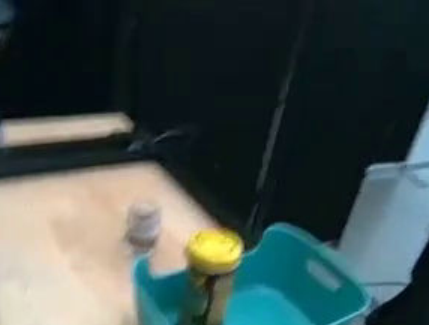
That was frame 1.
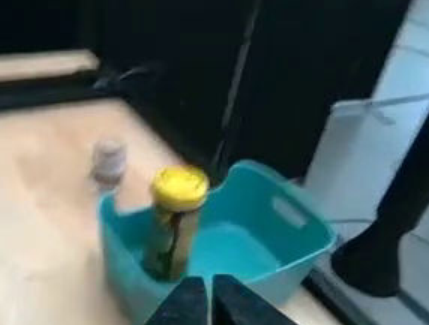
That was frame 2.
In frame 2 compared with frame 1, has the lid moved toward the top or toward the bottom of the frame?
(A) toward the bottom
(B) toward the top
B
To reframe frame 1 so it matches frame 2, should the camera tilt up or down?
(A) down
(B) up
A
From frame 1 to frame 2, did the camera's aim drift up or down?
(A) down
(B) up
A
